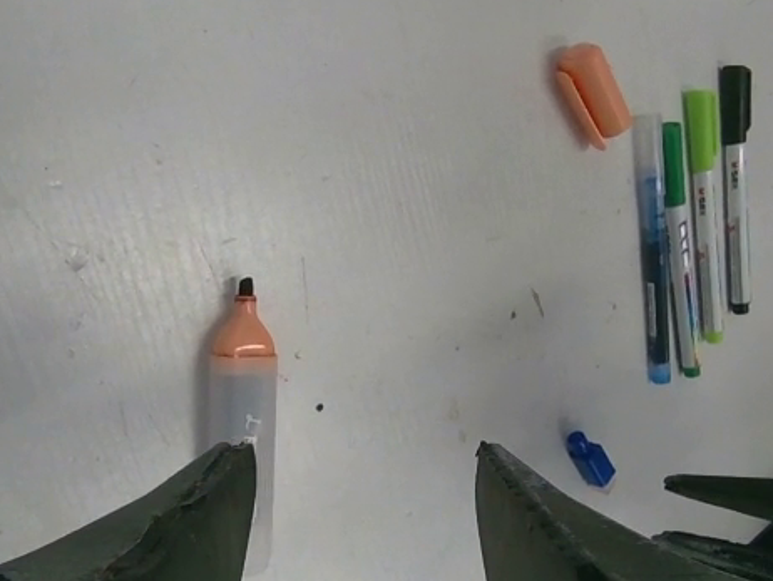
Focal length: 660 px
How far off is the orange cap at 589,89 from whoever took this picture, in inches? 11.0
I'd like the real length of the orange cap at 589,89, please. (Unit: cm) 4.2
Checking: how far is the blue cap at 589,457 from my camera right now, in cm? 32.7
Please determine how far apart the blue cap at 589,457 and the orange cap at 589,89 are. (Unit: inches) 6.8
